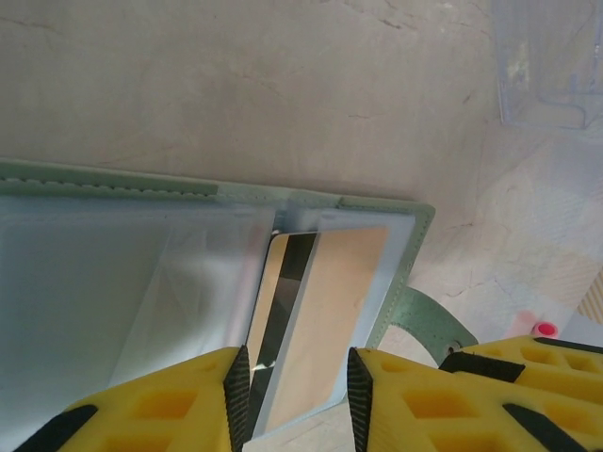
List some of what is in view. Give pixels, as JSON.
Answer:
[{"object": "clear tray", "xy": [551, 66]}]

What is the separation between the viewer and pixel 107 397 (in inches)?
2.52

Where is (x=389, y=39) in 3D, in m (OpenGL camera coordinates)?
(0.028, 0.056, -0.109)

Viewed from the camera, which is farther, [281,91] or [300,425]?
[300,425]

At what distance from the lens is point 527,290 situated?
32.7 centimetres

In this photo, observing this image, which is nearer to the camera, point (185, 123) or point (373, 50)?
point (185, 123)

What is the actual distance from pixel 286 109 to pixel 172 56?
1.27 inches

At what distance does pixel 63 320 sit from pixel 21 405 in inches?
0.84

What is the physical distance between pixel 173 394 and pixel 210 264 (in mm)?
34

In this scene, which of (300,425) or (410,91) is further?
(300,425)

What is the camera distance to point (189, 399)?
0.222ft

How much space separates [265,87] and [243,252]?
43 mm

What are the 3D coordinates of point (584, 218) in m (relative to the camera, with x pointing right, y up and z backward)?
(0.273, 0.008, -0.346)

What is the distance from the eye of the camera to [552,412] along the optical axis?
9.5 cm

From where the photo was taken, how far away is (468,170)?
17.1 centimetres

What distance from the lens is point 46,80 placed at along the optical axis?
0.065m

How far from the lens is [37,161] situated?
7.0 centimetres

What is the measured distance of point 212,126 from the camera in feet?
0.288
